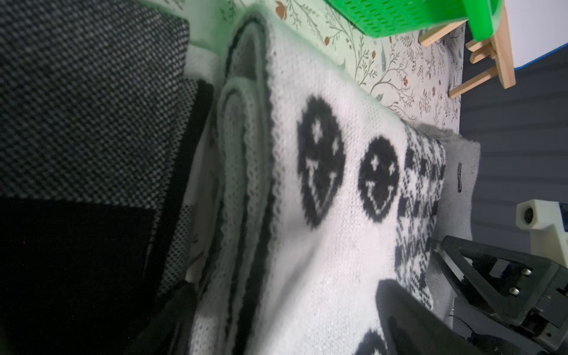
> Say the depth of the spot at pixel (432, 183). (in cm) A rough figure will do. Use a full sentence.
Along the camera's viewing axis, the spot at pixel (432, 183) is 23 centimeters out.
> From where the camera stands, is the spot at pixel (80, 323) or the spot at pixel (418, 35) closer? Use a full sentence.
Checking the spot at pixel (80, 323) against the spot at pixel (418, 35), the one with less depth is the spot at pixel (80, 323).
> what depth is the scarf at (307, 245) at
(in cm) A rough figure will do. Use a full sentence.
The scarf at (307, 245) has a depth from the camera of 10 centimeters.
> Give the depth of the spot at pixel (224, 105) relative to the camera. (in cm) A rough figure will do. Tell me briefly.
The spot at pixel (224, 105) sits 9 centimeters from the camera.
> camera to the spot at pixel (150, 31) distance pls
(in cm) A rough figure will do. Use a full sentence.
The camera sees the spot at pixel (150, 31) at a depth of 8 centimeters.
